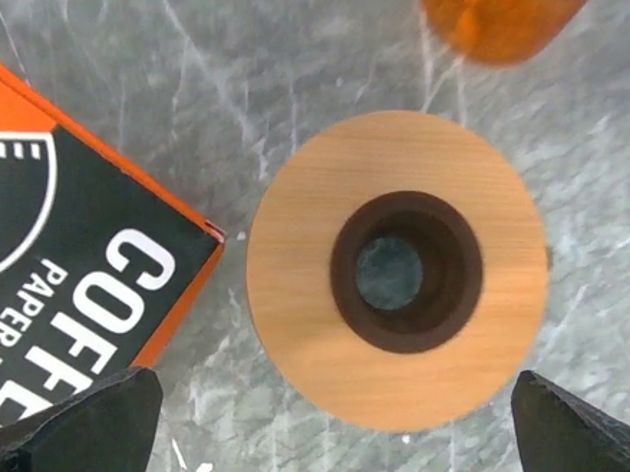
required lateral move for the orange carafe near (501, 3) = Right
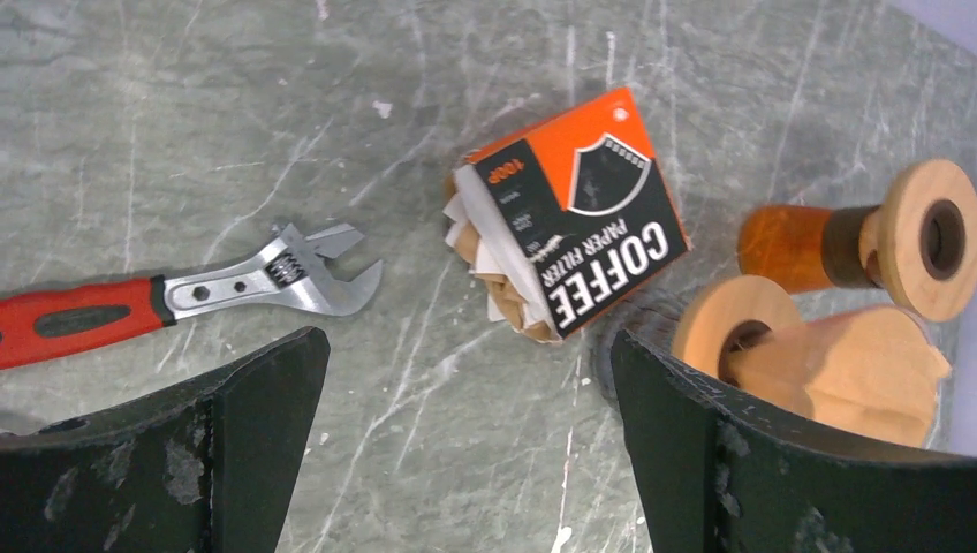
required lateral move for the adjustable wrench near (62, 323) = Left
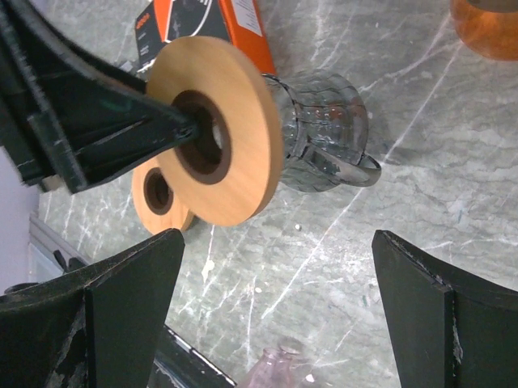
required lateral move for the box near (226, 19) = Left
